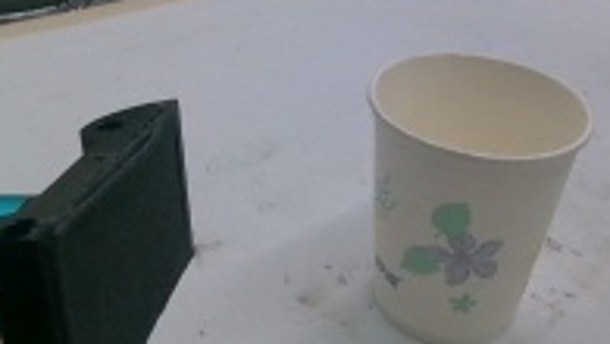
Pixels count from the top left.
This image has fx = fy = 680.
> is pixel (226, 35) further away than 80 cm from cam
no
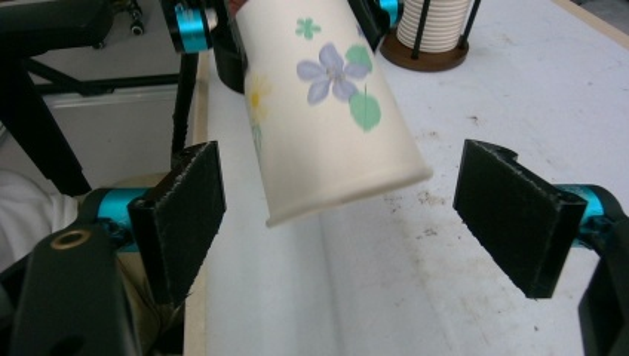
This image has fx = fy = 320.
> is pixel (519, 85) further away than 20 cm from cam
yes
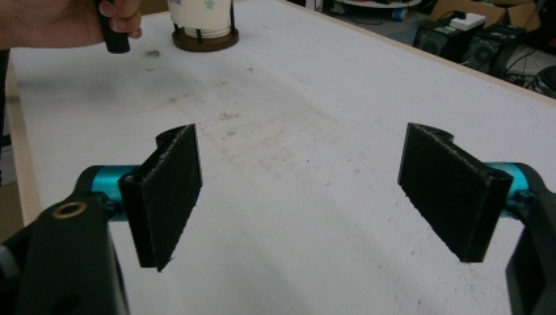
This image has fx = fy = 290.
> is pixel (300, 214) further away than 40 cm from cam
no
